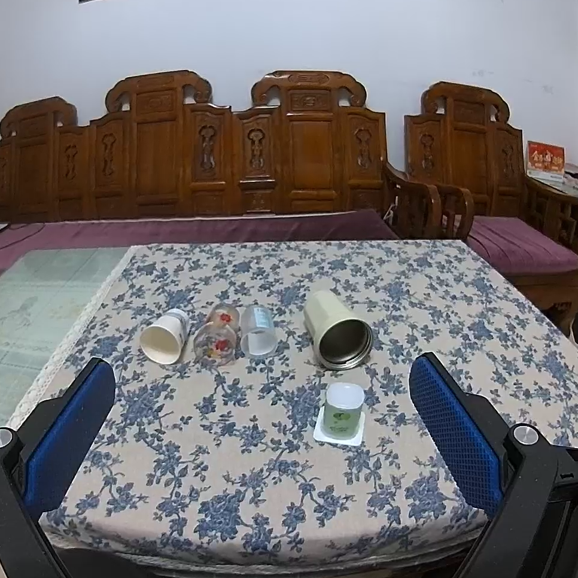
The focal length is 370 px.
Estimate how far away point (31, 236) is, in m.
1.45
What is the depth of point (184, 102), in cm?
158.1
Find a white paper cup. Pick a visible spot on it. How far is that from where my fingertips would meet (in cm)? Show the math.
Where the fingertips would meet: pixel (263, 351), depth ~ 13.1 cm
White paper cup: pixel (164, 337), depth ~ 55.4 cm
Forward = object depth - fingertip depth = 55.4 - 13.1 = 42.3 cm
Right of the fingertips ~ -15.6 cm
Down from the fingertips ~ 9.4 cm
Distance = sqrt(forward**2 + right**2 + down**2) = sqrt(42.3**2 + (-15.6)**2 + 9.4**2) = 46.1 cm
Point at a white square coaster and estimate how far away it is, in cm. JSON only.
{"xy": [339, 437], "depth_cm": 42.1}
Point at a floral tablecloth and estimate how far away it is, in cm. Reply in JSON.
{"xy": [264, 477], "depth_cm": 37.3}
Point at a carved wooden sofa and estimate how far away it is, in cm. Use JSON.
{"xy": [204, 183], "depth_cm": 163.4}
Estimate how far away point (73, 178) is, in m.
1.65
